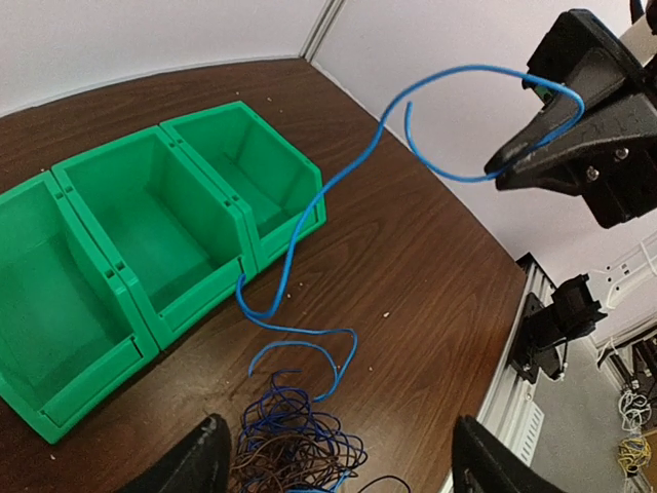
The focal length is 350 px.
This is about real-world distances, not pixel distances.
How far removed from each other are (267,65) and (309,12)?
0.175 meters

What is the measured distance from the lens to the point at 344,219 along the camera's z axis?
473 millimetres

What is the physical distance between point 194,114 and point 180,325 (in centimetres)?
22.7

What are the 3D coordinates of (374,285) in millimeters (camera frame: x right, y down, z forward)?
(46, 36, 432)

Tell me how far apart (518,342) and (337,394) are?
0.338 metres

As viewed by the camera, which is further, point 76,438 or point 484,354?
point 484,354

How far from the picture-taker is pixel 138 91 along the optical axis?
424 mm

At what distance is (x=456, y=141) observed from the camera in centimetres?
66.9

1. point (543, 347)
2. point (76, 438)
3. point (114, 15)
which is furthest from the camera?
point (543, 347)

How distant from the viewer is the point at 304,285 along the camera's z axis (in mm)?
383

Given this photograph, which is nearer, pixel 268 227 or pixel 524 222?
pixel 268 227

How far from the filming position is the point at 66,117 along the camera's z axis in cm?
34.0

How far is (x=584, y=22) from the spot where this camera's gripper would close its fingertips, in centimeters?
19.6

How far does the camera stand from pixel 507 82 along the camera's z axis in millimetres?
548

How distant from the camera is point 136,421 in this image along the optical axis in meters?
0.228

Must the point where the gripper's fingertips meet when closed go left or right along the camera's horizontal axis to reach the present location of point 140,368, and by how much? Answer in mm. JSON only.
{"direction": "left", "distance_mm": 155}

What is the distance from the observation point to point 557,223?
2.045 feet

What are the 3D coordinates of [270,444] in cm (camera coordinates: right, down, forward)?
(-5.8, 16.4, 26.8)

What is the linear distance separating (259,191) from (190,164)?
13.3cm

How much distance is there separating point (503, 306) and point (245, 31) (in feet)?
2.314

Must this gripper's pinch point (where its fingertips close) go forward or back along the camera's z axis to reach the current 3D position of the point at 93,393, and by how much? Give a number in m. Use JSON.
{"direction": "forward", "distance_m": 0.103}

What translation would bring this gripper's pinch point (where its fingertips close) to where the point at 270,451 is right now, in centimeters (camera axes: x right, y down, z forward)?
(-5.9, 11.7, 17.2)

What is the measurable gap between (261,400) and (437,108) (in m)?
0.638

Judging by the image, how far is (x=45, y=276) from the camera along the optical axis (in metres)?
0.243

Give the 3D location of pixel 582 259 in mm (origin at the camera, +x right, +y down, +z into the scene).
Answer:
(530, 6, 619)

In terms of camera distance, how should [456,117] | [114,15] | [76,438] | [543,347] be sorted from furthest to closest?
[456,117] → [543,347] → [114,15] → [76,438]

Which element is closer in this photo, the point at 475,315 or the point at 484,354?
the point at 484,354
